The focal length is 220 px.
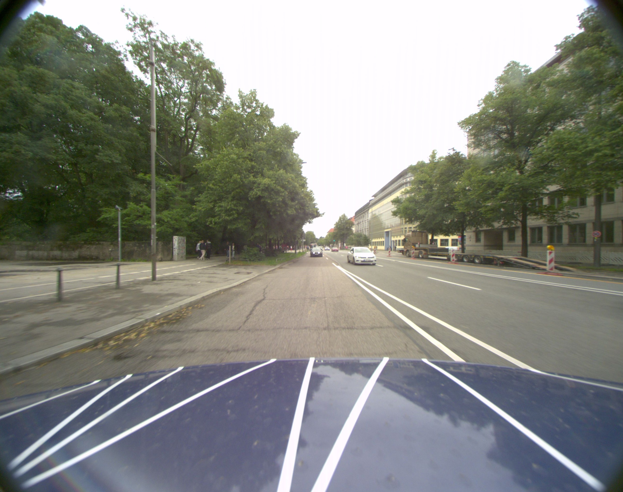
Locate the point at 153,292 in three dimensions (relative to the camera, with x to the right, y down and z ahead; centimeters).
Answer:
(-534, 148, 733)

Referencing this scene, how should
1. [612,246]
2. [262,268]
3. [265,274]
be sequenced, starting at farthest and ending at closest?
[612,246] → [262,268] → [265,274]

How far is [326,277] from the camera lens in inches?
429

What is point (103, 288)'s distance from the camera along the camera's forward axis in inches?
302

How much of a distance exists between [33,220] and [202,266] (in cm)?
1960

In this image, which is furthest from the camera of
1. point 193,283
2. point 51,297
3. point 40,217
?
point 40,217

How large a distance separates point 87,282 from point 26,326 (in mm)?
5594

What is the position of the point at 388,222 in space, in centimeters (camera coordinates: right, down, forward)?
(2622, -888, 7546)

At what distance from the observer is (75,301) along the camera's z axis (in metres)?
6.02

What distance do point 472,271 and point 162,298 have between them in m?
15.2

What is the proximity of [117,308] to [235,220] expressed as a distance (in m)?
12.7

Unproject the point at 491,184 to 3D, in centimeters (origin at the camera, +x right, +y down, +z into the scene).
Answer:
(1511, -544, 1849)

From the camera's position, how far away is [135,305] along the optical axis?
577cm

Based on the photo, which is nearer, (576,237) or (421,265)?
(421,265)

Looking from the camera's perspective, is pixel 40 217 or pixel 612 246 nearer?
pixel 612 246

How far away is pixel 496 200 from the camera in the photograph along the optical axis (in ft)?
58.1

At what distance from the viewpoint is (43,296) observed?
21.2 ft

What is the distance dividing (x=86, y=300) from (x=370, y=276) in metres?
10.5

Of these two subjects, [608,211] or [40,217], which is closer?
[608,211]

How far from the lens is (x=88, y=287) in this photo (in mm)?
7706

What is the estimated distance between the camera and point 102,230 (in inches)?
711

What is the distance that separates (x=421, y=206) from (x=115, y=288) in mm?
33776

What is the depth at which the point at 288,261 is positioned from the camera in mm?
21819
